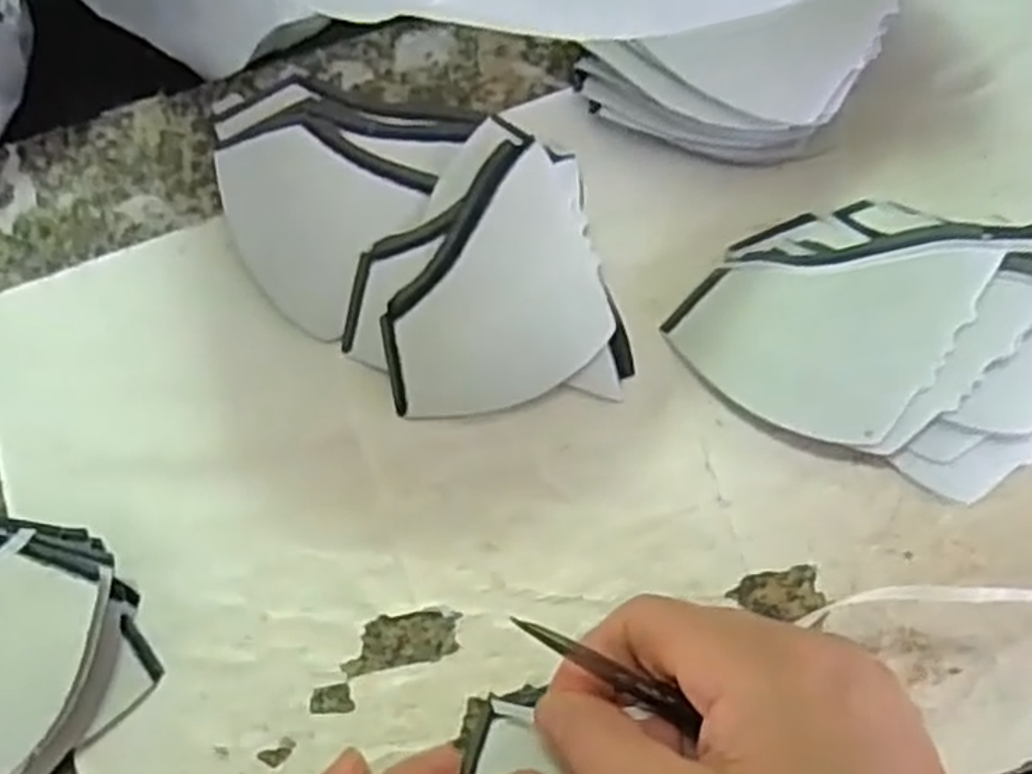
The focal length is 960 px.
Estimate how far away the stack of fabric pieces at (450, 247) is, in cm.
31.3
